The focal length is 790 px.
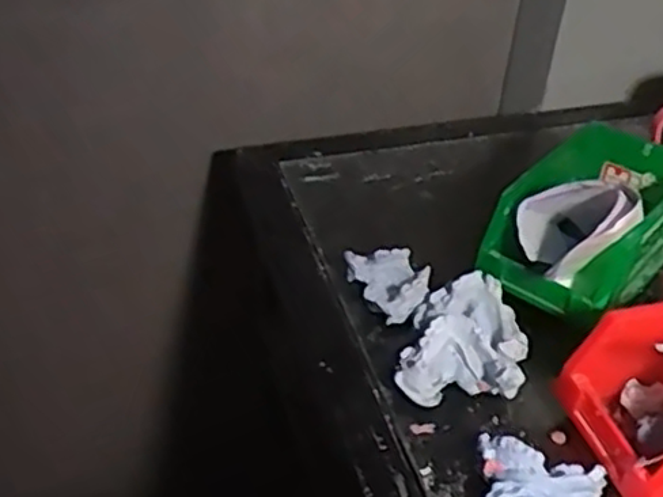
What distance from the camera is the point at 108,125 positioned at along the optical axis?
0.80 metres

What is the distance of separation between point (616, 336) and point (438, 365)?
0.12 meters

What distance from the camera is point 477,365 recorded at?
0.55 meters

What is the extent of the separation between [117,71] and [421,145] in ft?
0.99

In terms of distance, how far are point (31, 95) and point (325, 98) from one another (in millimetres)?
315

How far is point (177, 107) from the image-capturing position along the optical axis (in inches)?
31.75

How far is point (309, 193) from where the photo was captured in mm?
721

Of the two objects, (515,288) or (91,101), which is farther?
(91,101)

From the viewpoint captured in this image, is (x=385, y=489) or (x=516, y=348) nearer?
(x=385, y=489)

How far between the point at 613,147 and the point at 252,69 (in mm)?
354

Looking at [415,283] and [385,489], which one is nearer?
[385,489]

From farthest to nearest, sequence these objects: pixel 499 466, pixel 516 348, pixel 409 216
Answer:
pixel 409 216, pixel 516 348, pixel 499 466

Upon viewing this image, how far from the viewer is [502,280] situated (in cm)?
58.2

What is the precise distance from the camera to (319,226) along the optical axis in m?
0.70

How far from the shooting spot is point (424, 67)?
909 millimetres

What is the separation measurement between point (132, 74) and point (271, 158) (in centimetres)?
15.4

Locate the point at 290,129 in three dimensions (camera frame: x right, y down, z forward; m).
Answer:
(-0.047, -0.135, 0.890)

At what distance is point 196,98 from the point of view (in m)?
0.81

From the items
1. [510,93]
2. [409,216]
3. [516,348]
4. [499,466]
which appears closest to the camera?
[499,466]

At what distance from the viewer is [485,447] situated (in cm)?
48.3

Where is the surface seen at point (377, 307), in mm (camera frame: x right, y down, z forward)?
(33, 43, 579)

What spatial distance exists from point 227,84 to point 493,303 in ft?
1.24

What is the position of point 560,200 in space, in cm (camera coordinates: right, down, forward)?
(16.2, -3.4, 56.7)
